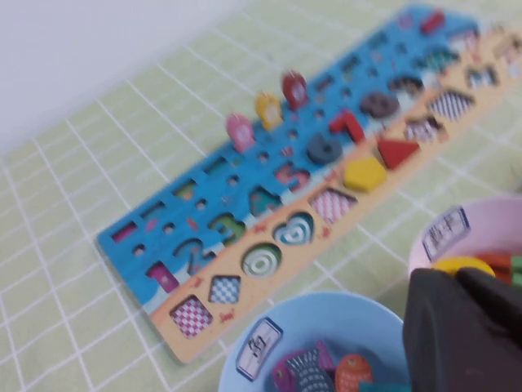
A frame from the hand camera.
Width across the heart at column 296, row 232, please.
3 centimetres
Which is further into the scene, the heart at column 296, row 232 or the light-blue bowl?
The heart
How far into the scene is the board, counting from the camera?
43 centimetres
